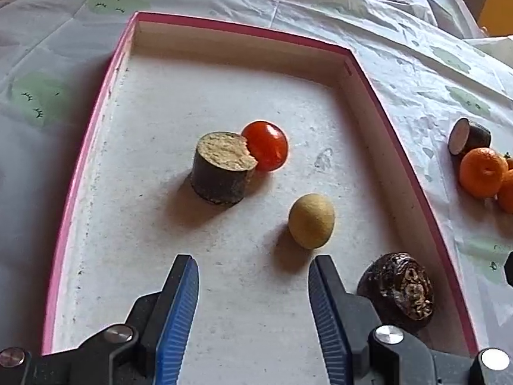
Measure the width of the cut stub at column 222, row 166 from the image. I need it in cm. Approx. 3.1 cm
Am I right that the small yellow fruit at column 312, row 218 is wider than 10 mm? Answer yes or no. Yes
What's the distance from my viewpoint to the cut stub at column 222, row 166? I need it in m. Approx. 0.182 m
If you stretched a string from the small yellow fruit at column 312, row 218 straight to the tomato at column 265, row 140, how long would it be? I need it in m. Approx. 0.054 m
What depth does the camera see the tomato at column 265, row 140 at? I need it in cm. Approx. 20.7 cm
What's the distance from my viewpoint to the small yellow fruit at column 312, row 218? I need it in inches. Approx. 7.1 in
